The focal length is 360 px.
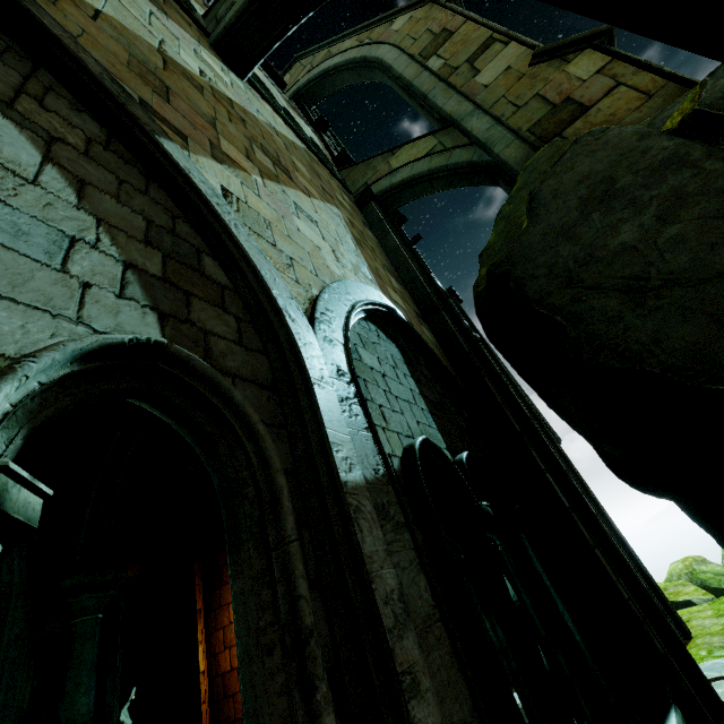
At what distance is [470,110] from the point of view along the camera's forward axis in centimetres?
812

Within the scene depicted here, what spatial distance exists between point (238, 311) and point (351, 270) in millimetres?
2772

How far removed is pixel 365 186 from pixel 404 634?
10.1 m

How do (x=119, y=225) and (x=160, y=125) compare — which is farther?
(x=160, y=125)

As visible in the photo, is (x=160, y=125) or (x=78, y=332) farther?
(x=160, y=125)

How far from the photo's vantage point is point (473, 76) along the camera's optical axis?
8531 millimetres

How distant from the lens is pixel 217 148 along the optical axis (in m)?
3.35

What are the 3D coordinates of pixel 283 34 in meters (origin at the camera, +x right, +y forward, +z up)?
(-1.33, 6.14, 5.55)

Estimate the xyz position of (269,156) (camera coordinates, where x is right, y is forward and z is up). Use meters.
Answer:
(-1.23, 4.84, 2.74)

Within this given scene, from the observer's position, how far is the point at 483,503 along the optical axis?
294 centimetres

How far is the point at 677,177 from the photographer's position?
361 centimetres

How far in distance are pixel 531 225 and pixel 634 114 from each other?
3.60m

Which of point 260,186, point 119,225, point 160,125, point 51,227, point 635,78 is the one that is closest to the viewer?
point 51,227

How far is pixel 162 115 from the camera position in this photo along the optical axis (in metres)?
2.78

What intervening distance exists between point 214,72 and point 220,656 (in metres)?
10.5

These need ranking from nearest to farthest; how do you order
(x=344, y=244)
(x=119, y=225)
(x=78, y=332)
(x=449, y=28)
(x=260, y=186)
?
(x=78, y=332) → (x=119, y=225) → (x=260, y=186) → (x=344, y=244) → (x=449, y=28)

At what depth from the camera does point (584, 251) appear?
12.6ft

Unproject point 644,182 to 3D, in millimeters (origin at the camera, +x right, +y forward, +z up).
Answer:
(2966, 3805, 1885)

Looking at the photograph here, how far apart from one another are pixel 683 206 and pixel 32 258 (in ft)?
15.9

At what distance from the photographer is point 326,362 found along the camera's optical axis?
2.35 metres

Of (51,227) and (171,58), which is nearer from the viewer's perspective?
(51,227)

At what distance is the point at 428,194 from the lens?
8898mm

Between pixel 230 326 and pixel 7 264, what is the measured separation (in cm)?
90
